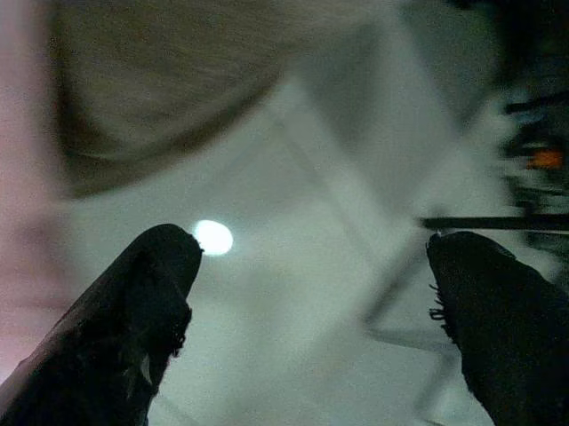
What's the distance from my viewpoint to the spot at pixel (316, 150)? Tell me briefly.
Maybe 82.7 cm.
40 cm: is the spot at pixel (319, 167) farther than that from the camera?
Yes
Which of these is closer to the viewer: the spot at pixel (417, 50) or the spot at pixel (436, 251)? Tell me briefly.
The spot at pixel (436, 251), it seems.
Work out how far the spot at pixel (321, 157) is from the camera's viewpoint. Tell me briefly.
83.2 cm.
